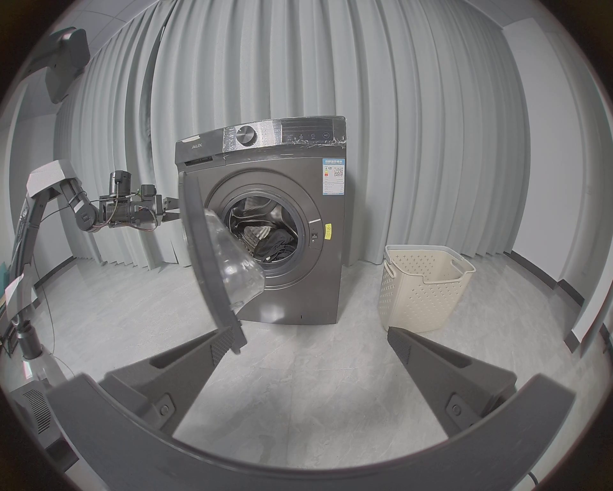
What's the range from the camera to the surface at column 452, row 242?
113.8 cm.
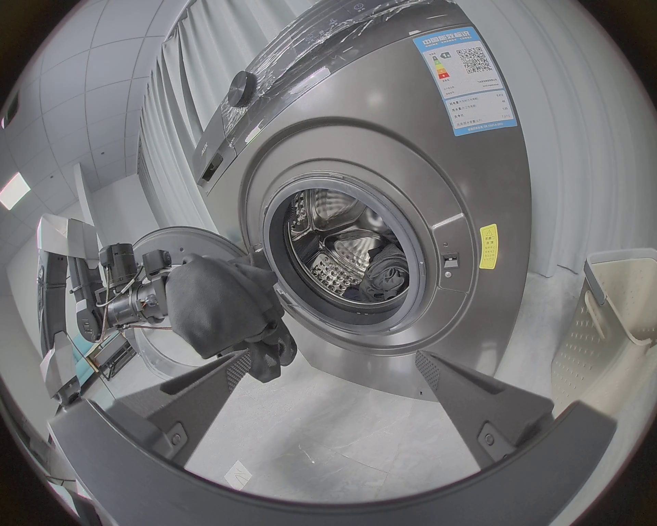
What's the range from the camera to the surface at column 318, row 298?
44.5 cm.
